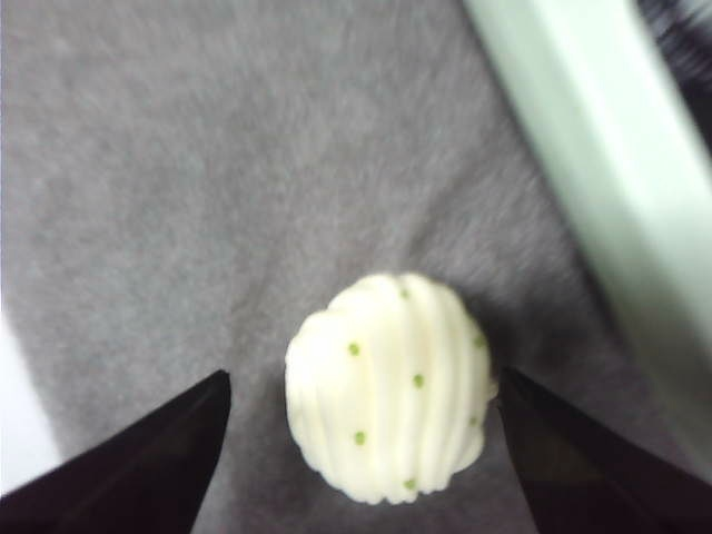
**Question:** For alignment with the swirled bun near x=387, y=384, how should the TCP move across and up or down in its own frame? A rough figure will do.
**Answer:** Right by 4 mm, up by 5 mm.

